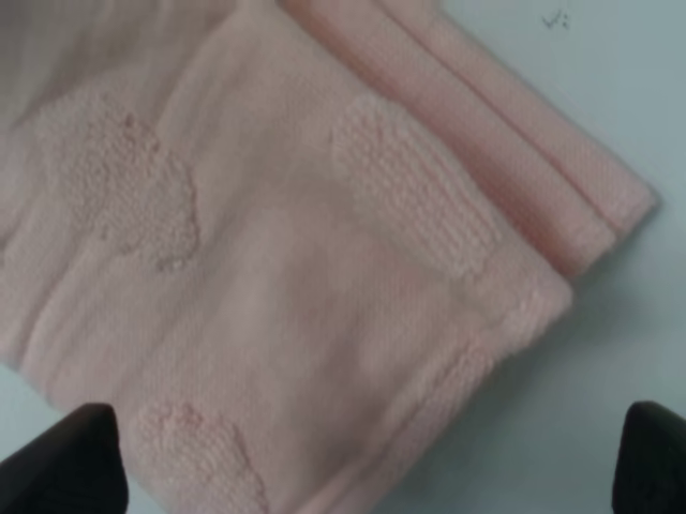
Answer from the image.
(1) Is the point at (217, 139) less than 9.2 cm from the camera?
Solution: no
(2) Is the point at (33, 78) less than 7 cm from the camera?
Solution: no
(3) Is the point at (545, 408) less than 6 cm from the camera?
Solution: no
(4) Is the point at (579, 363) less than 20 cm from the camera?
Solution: yes
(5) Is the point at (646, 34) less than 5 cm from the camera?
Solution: no
